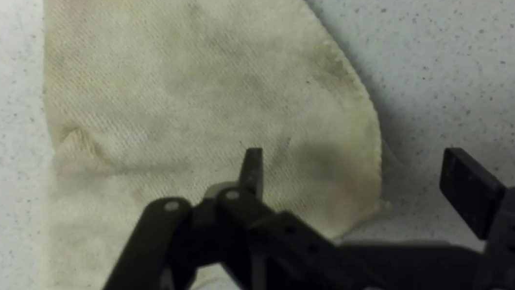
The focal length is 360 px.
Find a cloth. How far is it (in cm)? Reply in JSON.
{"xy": [197, 71], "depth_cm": 18.9}
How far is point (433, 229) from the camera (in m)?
0.212
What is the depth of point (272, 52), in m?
0.186
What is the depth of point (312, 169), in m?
0.200
